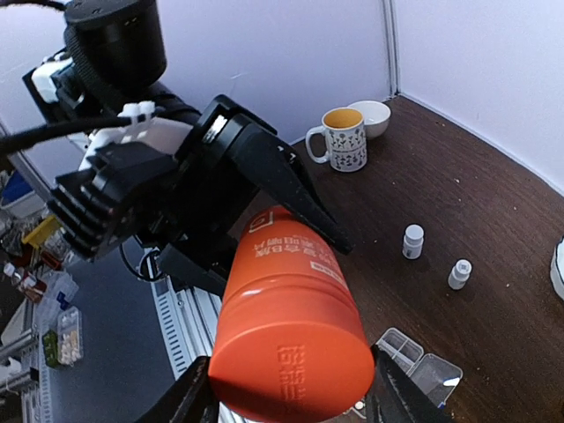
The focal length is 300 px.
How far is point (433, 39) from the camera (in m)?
0.631
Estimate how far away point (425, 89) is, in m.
0.760
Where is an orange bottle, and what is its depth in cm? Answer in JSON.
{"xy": [293, 360], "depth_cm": 7.4}
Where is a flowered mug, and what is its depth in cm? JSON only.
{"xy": [339, 141], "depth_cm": 58.3}
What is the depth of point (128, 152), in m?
0.092
